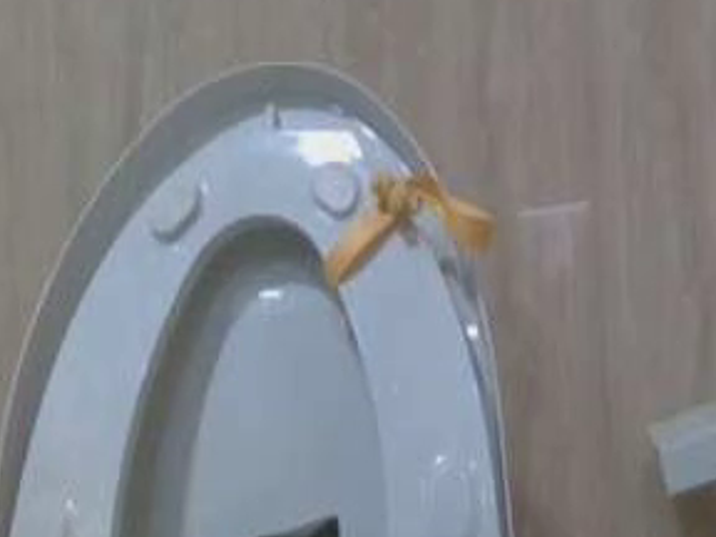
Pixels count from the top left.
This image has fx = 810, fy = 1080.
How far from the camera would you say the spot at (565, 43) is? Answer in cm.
91.1 centimeters
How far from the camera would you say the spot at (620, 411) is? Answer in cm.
88.8 centimeters
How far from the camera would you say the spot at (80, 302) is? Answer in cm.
70.5 centimeters
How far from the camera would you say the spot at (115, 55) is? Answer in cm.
100.5 centimeters
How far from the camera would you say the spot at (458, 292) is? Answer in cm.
60.7 centimeters
